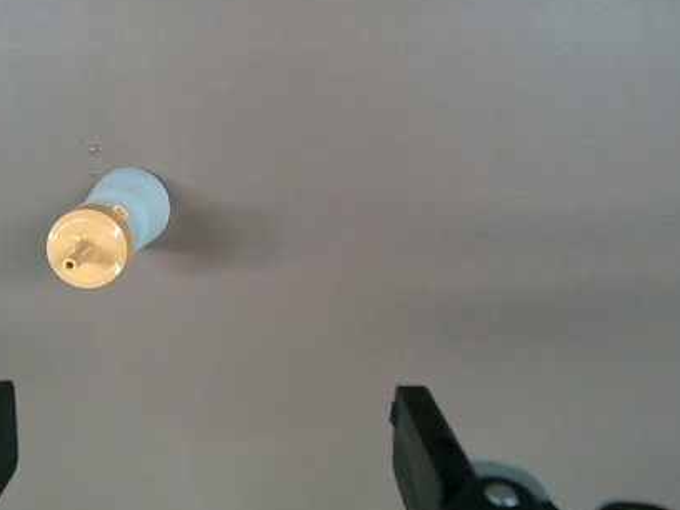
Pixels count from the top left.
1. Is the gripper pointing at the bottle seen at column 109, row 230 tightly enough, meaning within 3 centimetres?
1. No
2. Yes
1.
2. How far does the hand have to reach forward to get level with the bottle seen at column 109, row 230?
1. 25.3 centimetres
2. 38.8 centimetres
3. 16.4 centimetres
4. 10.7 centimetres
1.
